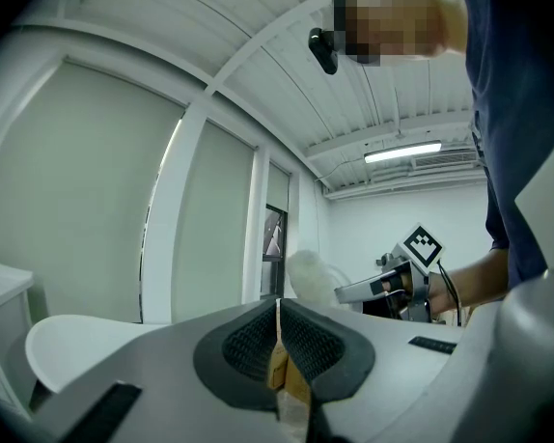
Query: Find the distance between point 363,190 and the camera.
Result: 271cm
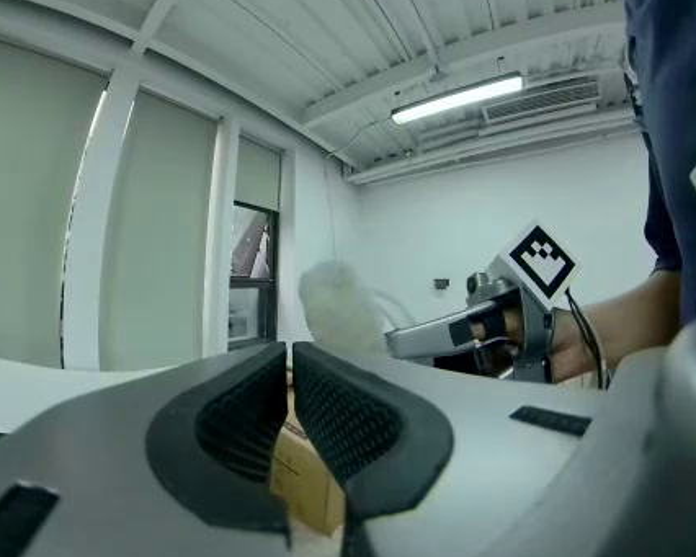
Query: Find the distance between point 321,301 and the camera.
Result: 19cm
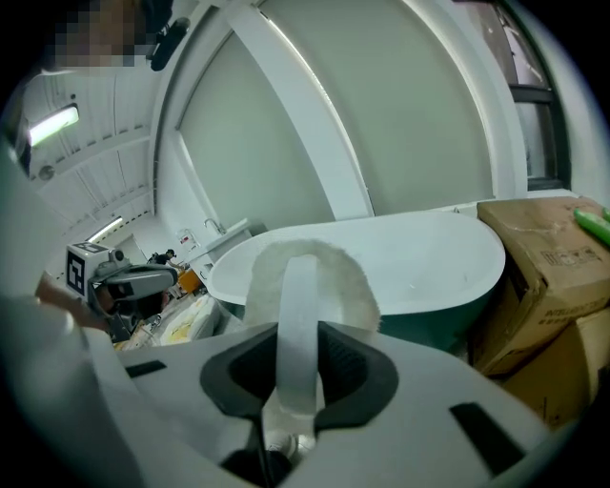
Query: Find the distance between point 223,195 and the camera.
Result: 141cm
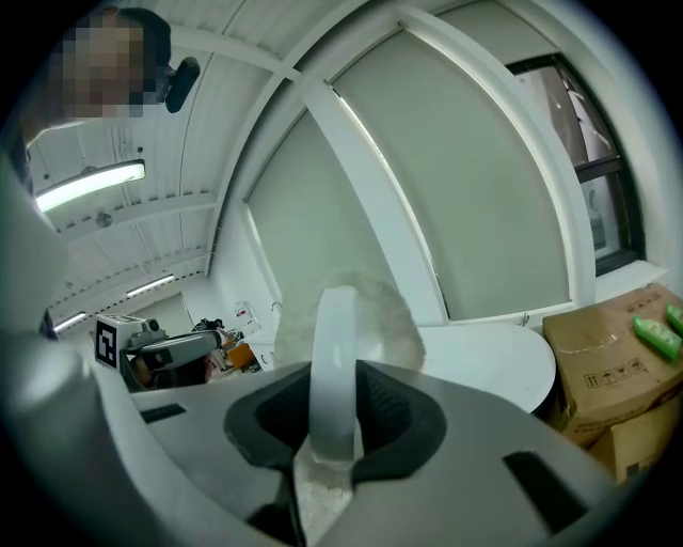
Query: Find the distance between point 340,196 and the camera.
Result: 111cm
